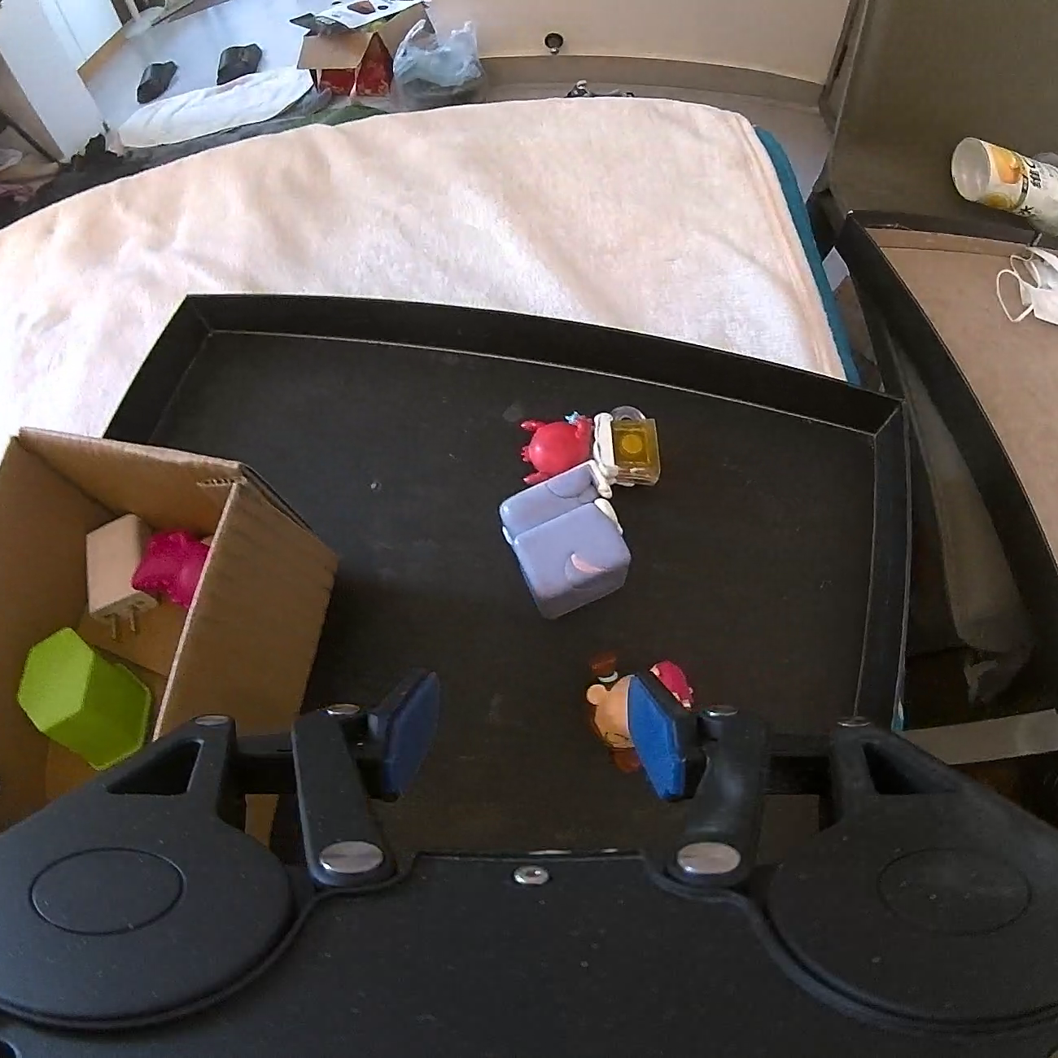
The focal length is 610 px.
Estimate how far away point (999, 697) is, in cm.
46.1
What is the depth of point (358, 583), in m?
0.274
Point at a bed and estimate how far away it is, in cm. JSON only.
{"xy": [433, 212], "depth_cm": 35.3}
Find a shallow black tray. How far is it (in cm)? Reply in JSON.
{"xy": [368, 391], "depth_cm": 30.9}
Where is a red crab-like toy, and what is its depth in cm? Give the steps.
Position in the image: (555, 443)
Endpoints: (521, 453), (592, 445)
Apparent size = √((592 - 521)² + (453 - 445)²) = 71 px
Physical size ≈ 3.2 cm
Depth = focal length × physical size / apparent size = 610 × 3.2 / 71 = 27.5 cm
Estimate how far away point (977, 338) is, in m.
0.331
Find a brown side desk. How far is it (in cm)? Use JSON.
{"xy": [1019, 423], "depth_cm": 30.6}
